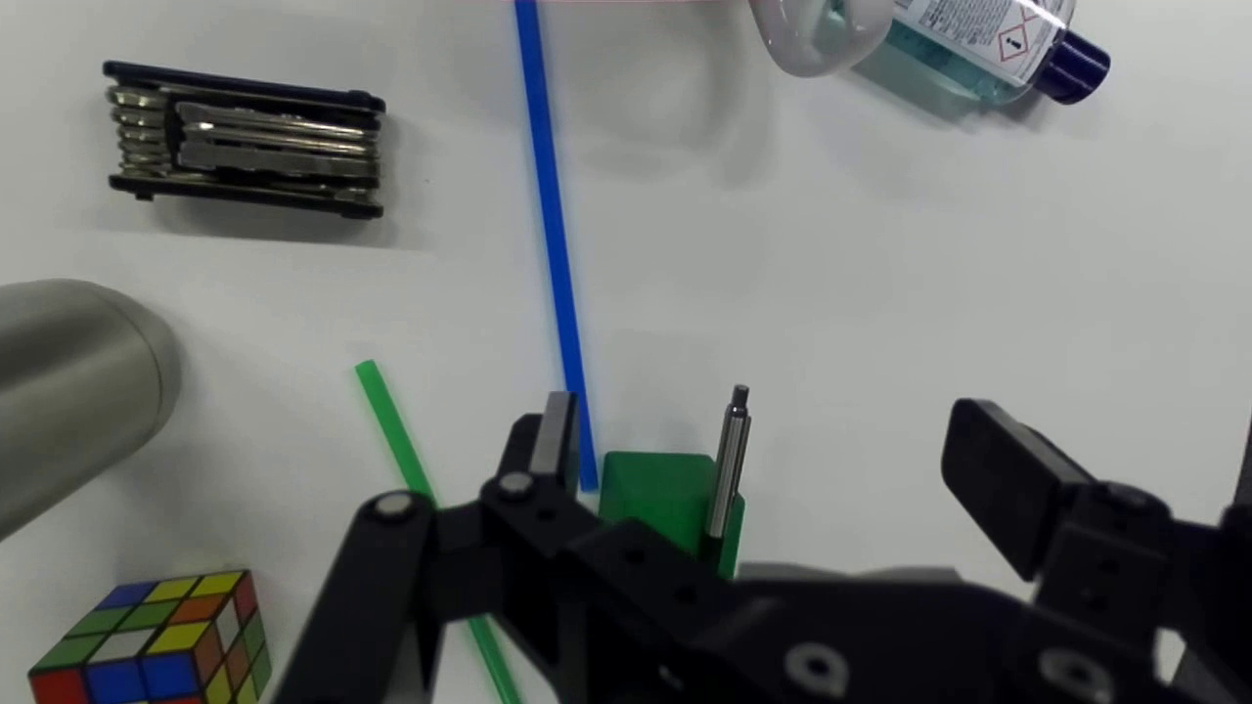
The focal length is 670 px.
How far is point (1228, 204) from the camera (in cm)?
32.7
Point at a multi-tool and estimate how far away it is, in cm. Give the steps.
Position in the image: (245, 146)
Edges: (237, 200), (248, 79)
Span in pixels = √((248 − 237)² + (200 − 79)²) = 121 px
True span ≈ 4.1 cm
Distance from the camera = focal length × true span / span in pixels = 670 × 4.1 / 121 = 22.7 cm
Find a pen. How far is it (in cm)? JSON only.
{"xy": [731, 459], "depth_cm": 25.1}
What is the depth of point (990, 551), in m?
0.351
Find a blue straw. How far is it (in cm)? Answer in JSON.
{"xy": [553, 214], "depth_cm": 27.4}
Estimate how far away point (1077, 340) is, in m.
0.331
